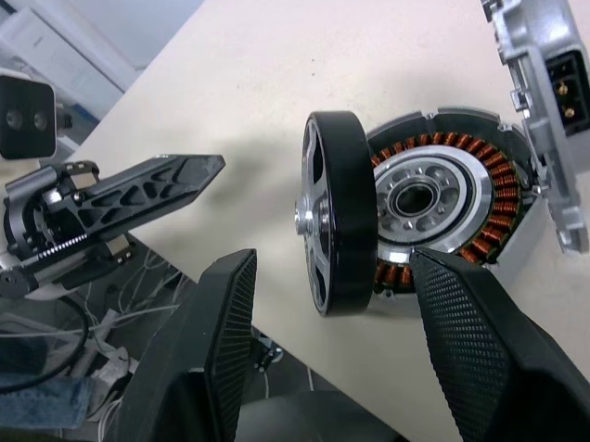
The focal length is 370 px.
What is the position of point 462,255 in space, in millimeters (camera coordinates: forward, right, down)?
(132, 61, 12)

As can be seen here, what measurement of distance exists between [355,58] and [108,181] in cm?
19.3

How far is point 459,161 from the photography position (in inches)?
5.98

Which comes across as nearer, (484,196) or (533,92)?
(533,92)

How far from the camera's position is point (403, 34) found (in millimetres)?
250

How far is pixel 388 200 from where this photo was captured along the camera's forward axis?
15.9 cm

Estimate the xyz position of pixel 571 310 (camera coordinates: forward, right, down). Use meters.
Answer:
(0.122, 0.093, 0.030)

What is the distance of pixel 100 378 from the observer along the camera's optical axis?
1.156 metres

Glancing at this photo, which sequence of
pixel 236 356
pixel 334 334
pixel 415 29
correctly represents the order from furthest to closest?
pixel 415 29
pixel 334 334
pixel 236 356

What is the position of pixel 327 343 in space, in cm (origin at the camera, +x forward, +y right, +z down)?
(16.4, 1.5, 5.5)

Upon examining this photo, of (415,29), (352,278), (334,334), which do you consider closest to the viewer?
(352,278)

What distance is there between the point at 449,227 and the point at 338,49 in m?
0.204

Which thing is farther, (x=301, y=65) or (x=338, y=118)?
(x=301, y=65)

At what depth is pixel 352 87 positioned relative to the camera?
0.832 ft

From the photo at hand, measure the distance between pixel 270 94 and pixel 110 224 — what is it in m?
0.192

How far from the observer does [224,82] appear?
368 millimetres

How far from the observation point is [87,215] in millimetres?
166

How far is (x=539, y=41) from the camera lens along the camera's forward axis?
8.3 cm

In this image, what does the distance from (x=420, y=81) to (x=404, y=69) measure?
1.9cm

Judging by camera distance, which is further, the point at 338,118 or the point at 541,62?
the point at 338,118

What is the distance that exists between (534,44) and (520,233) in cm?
6.3

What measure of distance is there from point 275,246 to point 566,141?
6.17 inches

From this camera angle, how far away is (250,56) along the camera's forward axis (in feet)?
1.200
